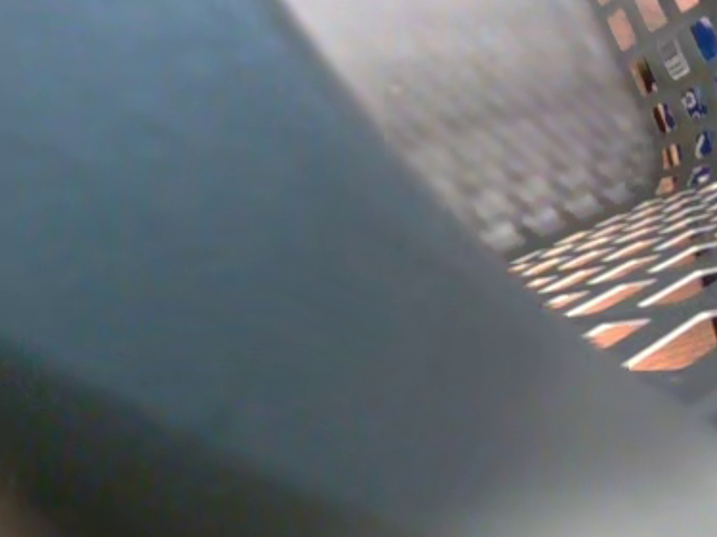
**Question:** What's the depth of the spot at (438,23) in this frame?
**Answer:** About 37.0 cm.

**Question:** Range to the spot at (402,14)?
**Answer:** About 36.1 cm.

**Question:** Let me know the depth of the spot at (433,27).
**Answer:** About 36.8 cm.

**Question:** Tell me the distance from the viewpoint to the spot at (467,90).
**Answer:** About 36.7 cm.

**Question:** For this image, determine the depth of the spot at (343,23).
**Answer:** About 34.2 cm.

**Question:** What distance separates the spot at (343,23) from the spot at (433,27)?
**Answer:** About 6.0 cm.

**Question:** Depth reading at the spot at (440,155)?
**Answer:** About 34.8 cm.

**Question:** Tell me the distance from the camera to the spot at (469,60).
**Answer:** About 37.4 cm.

